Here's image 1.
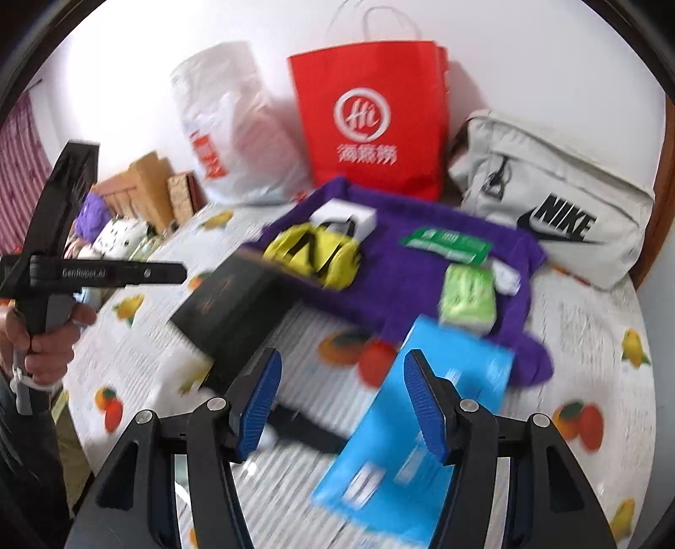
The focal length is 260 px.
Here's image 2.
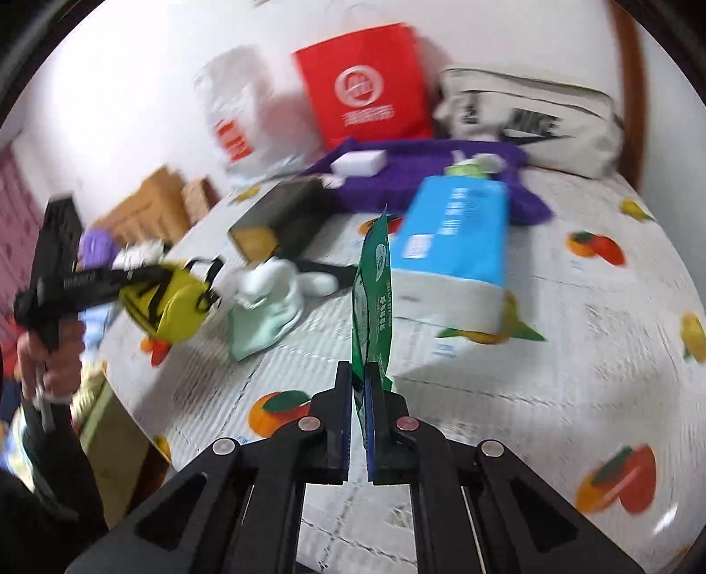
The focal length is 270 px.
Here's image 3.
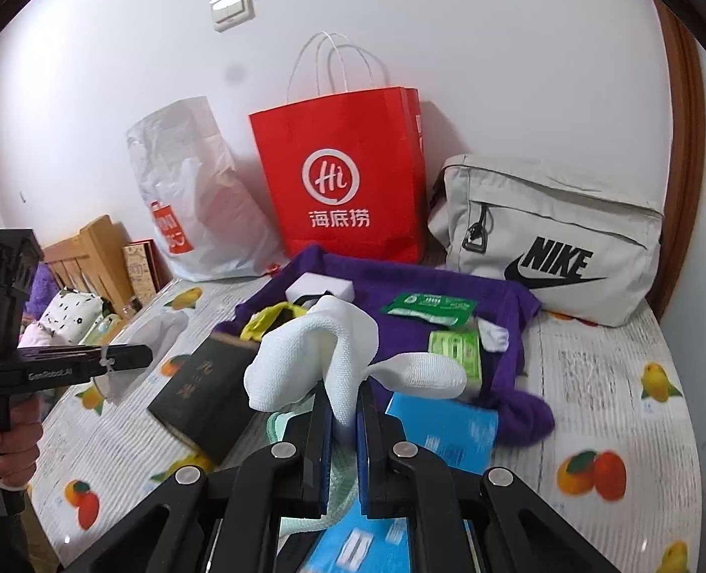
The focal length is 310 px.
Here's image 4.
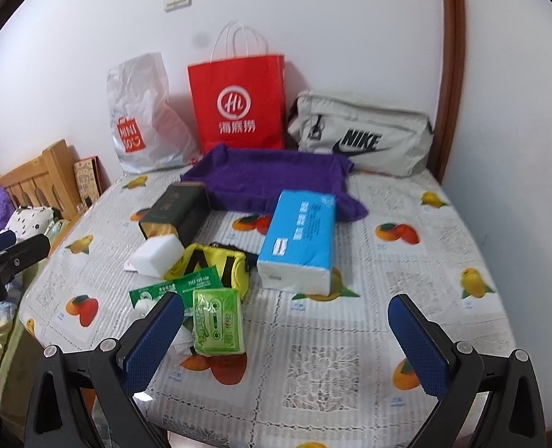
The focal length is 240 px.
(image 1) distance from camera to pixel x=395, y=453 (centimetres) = 13
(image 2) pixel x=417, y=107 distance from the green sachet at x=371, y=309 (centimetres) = 47
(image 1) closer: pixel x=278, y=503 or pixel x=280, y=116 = pixel x=278, y=503
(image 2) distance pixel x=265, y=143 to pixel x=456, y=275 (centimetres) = 50
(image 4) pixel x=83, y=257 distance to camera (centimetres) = 36
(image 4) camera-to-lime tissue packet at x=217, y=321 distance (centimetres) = 23
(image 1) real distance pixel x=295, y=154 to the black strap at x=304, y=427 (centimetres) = 43
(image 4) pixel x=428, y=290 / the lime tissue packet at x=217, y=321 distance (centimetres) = 28
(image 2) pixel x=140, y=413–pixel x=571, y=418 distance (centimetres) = 40
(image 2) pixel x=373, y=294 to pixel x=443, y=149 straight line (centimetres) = 42
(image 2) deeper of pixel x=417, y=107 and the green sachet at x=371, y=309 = pixel x=417, y=107
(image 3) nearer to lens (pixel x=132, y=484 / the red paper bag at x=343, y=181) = pixel x=132, y=484
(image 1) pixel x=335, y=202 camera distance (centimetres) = 38
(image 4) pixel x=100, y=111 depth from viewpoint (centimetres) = 65
